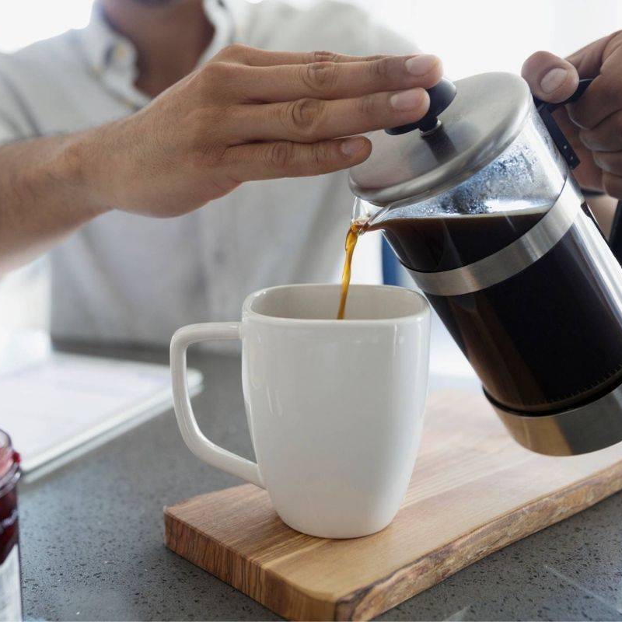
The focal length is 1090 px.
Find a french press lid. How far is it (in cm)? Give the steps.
Pixel: (443, 139)
Opposite edges: (356, 195), (527, 87)
Span in the image = √((527 - 356)² + (195 - 87)²) = 202 px
Physical span ≈ 9.0 cm
Depth = focal length × physical span / span in the image = 1090 × 9.0 / 202 = 48.6 cm
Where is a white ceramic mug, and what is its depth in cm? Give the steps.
Pixel: (323, 402)
Opposite edges: (306, 286), (342, 536)
Span in the image = √((342 - 306)² + (536 - 286)²) = 253 px
Physical span ≈ 11.5 cm
Depth = focal length × physical span / span in the image = 1090 × 11.5 / 253 = 49.5 cm
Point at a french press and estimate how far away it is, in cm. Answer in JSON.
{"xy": [520, 263], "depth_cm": 49.4}
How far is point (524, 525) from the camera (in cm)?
53.1
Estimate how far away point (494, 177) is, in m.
0.476
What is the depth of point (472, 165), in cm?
46.2
